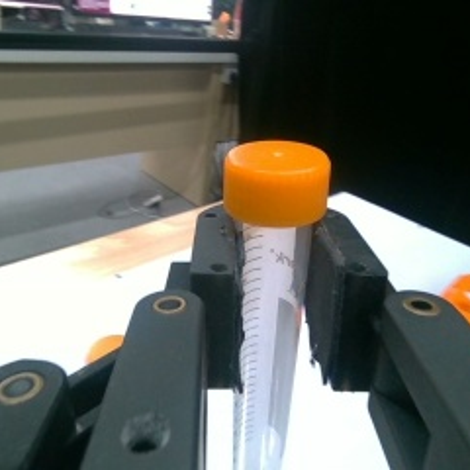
I'd like to know the width of the orange cap at (275, 190). [metres]
Approx. 0.022 m.

What is the depth value of the orange cap at (275, 190) (metres)?
Approx. 0.085 m.

